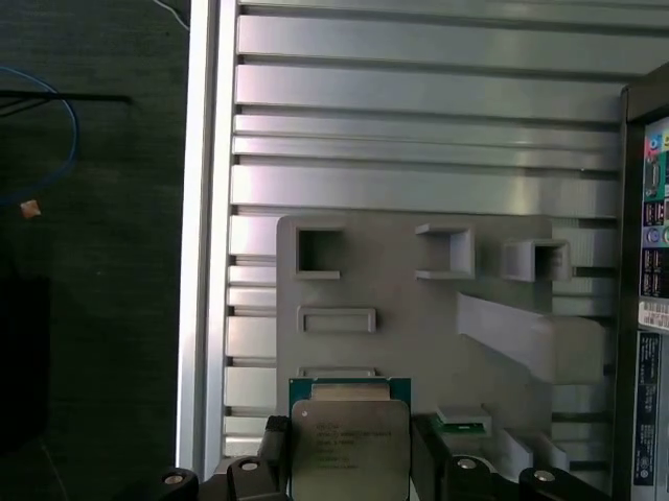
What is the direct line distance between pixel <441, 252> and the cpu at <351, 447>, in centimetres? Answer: My estimate is 20.9 cm.
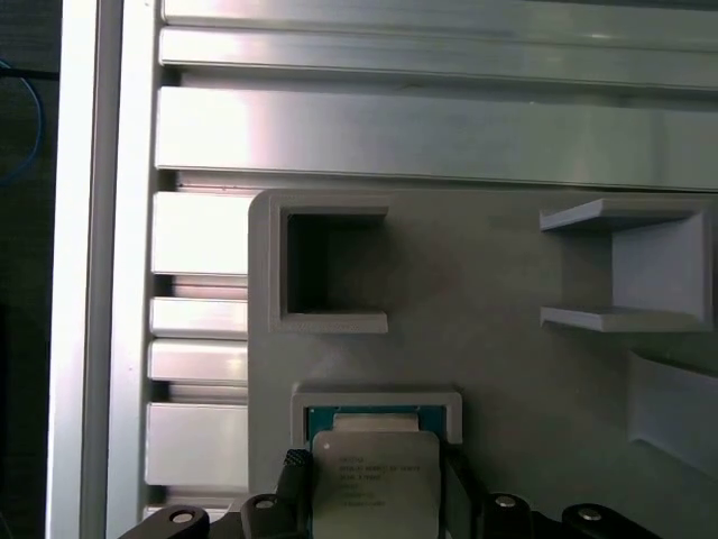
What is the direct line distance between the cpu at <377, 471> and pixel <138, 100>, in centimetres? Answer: My estimate is 15.7 cm.
